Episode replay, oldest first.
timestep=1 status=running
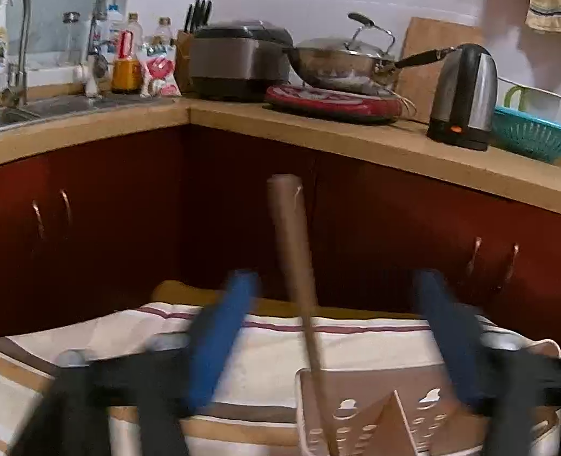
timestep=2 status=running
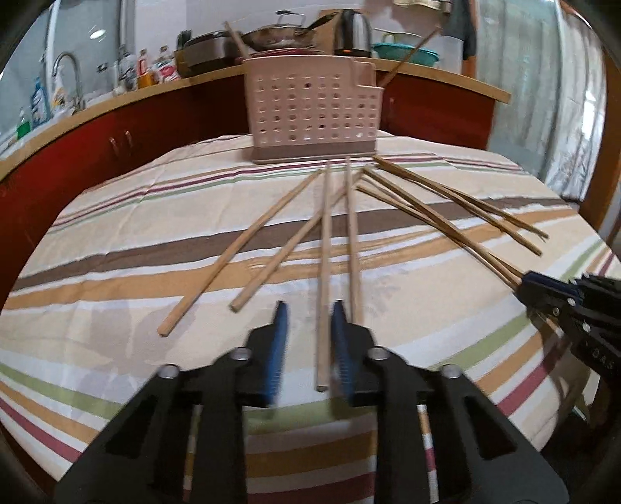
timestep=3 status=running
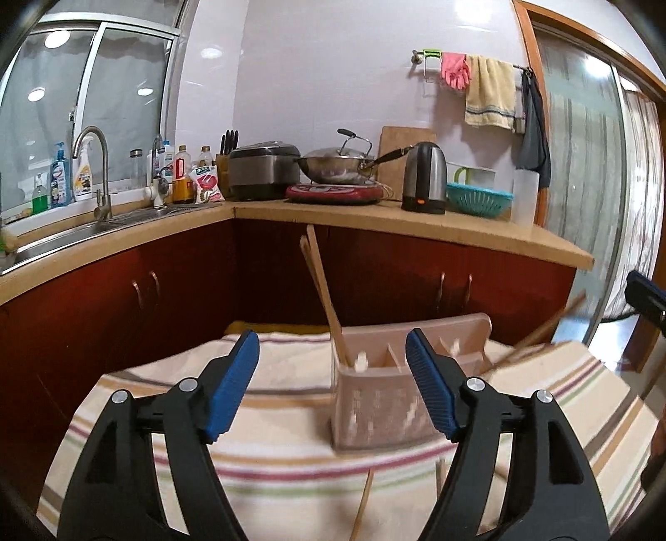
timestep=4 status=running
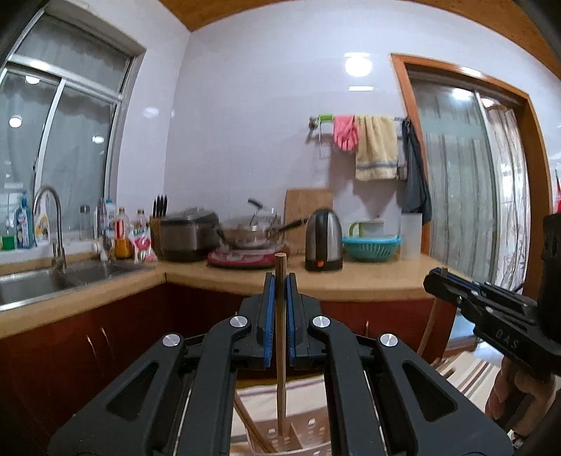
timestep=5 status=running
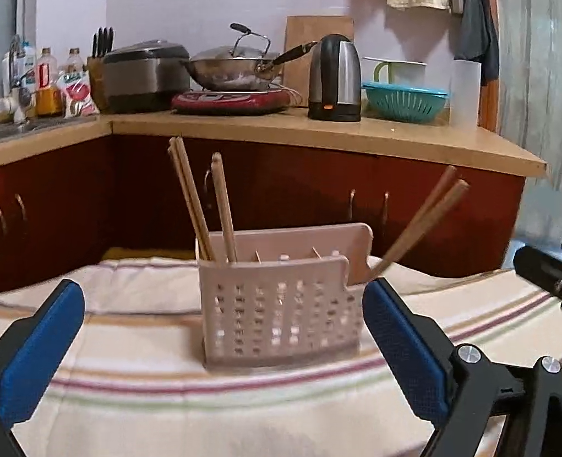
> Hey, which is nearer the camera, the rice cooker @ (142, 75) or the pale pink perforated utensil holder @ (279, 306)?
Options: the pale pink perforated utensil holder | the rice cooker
the pale pink perforated utensil holder
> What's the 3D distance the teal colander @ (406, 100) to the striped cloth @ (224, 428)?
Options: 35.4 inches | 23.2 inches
35.4 inches
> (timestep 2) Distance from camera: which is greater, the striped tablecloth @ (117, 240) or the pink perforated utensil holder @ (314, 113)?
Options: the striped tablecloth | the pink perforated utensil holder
the pink perforated utensil holder
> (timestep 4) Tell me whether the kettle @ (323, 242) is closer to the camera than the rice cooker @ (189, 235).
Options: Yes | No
Yes
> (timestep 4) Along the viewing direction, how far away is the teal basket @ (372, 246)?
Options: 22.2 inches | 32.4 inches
32.4 inches
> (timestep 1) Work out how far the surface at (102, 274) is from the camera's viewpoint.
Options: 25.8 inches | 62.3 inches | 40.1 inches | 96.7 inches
25.8 inches
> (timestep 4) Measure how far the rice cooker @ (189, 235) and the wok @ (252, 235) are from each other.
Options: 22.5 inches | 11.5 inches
11.5 inches
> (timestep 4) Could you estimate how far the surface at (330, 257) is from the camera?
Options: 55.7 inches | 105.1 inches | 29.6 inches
29.6 inches
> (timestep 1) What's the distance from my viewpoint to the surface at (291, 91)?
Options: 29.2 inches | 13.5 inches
29.2 inches
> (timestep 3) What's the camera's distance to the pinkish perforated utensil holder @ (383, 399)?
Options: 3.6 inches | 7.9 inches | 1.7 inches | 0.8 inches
7.9 inches
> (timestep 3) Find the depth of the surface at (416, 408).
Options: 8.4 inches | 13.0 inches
8.4 inches
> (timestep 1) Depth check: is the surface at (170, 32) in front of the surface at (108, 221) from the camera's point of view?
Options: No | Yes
No
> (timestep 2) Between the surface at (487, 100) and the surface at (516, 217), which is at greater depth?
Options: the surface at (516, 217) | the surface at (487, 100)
the surface at (487, 100)
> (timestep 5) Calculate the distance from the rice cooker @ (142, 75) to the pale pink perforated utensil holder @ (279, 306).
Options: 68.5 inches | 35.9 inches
35.9 inches
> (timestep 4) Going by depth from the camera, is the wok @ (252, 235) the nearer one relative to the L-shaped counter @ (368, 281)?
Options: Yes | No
No
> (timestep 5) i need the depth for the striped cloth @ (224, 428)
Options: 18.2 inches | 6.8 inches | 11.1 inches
11.1 inches
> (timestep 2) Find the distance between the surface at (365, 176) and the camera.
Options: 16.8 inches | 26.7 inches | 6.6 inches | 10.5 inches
10.5 inches
